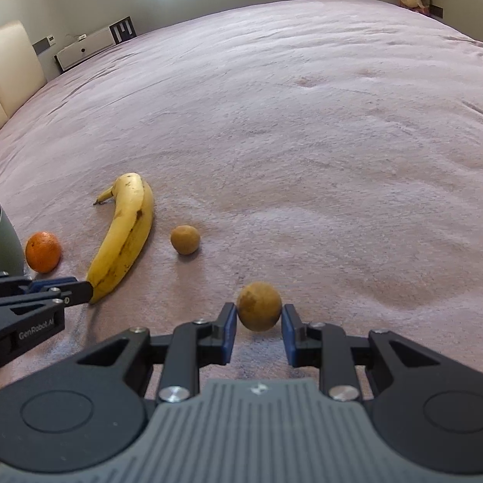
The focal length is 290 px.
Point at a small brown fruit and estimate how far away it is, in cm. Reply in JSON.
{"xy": [258, 304], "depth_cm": 13.8}
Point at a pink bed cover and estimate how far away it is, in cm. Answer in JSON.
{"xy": [341, 156], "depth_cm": 27.2}
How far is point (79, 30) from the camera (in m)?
1.427
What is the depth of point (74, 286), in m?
0.180
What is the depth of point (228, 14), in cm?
95.4
